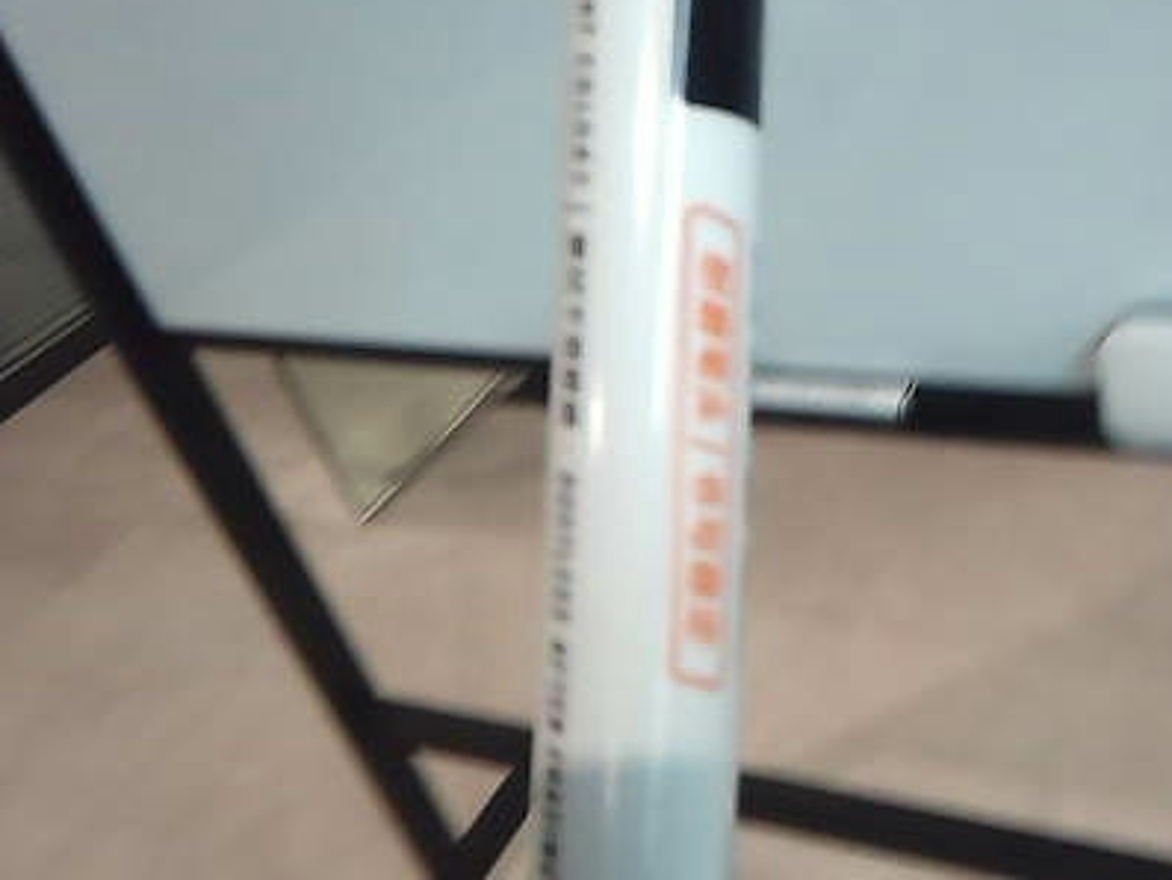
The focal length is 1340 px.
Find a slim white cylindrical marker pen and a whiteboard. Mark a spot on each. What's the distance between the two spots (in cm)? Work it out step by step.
Slim white cylindrical marker pen: pixel (636, 736), depth: about 8.6 cm
Whiteboard: pixel (1117, 51), depth: about 51.3 cm
Difference across the image: about 23.7 cm
Depth difference = 51.3 - 8.6 = 42.7 cm
Distance = sqrt(difference across the image^2 + depth difference^2) = sqrt(23.7^2 + 42.7^2) = 48.8 cm
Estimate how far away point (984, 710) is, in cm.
140.5
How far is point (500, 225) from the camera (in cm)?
71.1
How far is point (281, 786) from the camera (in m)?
1.563
